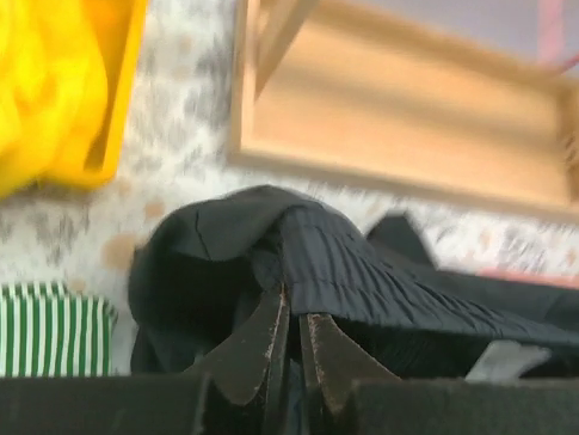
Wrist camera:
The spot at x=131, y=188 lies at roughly 47.7 cm from the camera.
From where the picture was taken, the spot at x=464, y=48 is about 67.6 cm away.
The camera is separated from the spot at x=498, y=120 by 70.3 cm.
